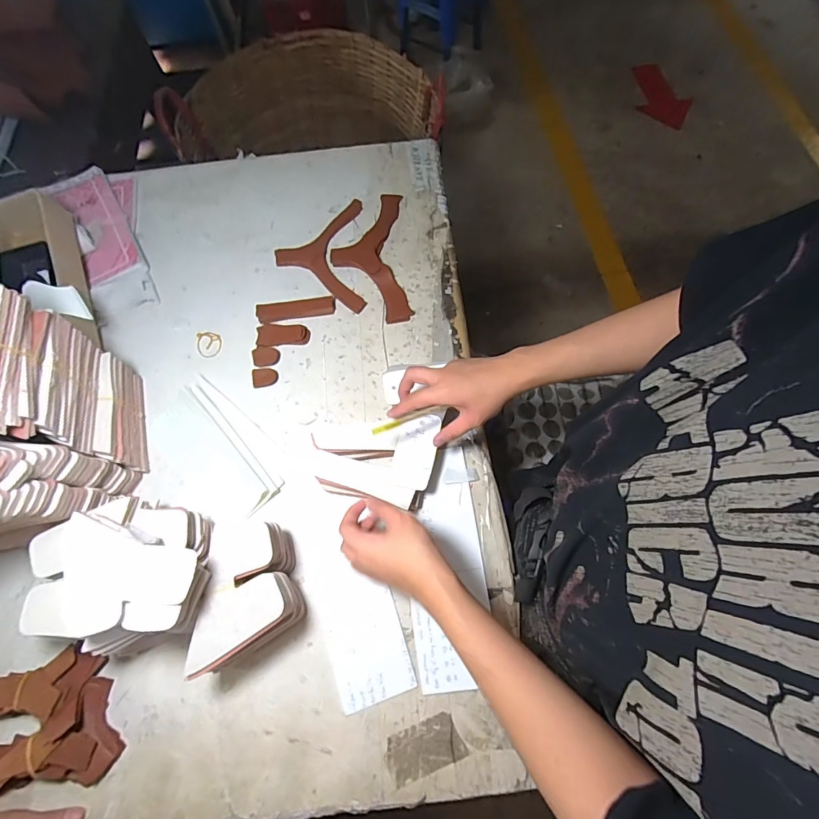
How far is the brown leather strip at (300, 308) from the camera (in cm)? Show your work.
Edge pixels: (255, 315), (335, 305)
Actual span ≈ 13.0 cm
Apparent span = √((335 − 255)² + (315 − 305)²) = 81 px
Focal length ≈ 420 px
Distance from the camera = focal length × actual span / apparent span = 420 × 13.0 / 81 = 67.4 cm
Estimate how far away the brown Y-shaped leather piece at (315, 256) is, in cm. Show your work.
Edge pixels: (356, 199), (356, 314)
Actual span ≈ 19.7 cm
Apparent span = 314 − 199 = 115 px
Distance from the camera = focal length × actual span / apparent span = 420 × 19.7 / 115 = 71.9 cm
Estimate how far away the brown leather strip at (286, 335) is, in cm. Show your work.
Edge pixels: (257, 335), (310, 335)
Actual span ≈ 8.3 cm
Apparent span = 310 − 257 = 53 px
Distance from the camera = focal length × actual span / apparent span = 420 × 8.3 / 53 = 65.8 cm
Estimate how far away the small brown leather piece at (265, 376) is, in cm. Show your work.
Edge pixels: (252, 378), (278, 378)
Actual span ≈ 4.0 cm
Apparent span = 278 − 252 = 26 px
Distance from the camera = focal length × actual span / apparent span = 420 × 4.0 / 26 = 64.6 cm
